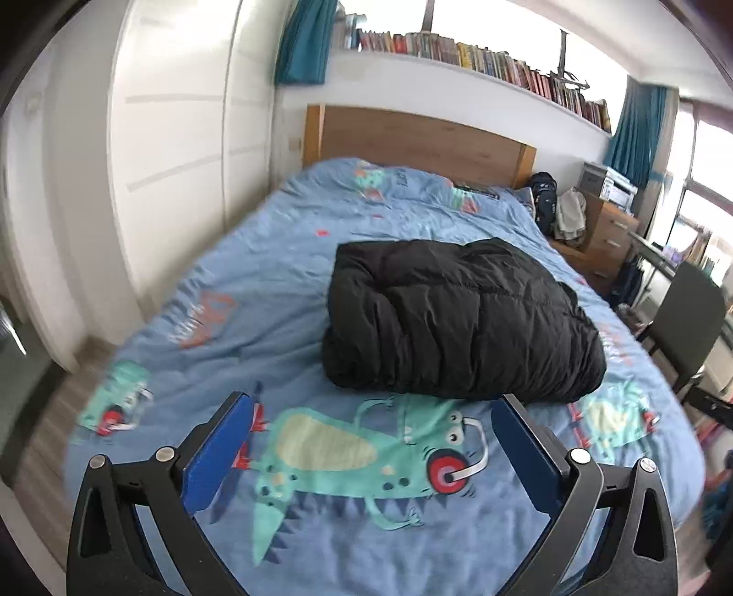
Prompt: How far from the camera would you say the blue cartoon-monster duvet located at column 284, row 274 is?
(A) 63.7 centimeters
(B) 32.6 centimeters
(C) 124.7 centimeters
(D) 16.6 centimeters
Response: (A) 63.7 centimeters

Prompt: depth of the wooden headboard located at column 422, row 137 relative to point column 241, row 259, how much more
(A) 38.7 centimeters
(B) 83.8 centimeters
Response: (B) 83.8 centimeters

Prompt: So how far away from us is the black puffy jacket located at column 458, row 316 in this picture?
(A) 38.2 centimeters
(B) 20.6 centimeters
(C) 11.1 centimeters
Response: (A) 38.2 centimeters

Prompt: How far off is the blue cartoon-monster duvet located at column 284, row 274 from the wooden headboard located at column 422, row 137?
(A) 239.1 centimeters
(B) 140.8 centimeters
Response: (B) 140.8 centimeters

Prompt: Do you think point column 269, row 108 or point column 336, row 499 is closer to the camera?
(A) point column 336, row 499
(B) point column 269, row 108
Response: (A) point column 336, row 499

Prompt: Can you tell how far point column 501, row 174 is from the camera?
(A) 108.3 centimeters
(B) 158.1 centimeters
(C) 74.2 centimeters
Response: (B) 158.1 centimeters

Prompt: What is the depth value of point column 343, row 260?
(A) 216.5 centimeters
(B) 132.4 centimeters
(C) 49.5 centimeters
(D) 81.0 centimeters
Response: (C) 49.5 centimeters

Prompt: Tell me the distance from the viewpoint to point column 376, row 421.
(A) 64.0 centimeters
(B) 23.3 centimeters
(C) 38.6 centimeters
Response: (C) 38.6 centimeters

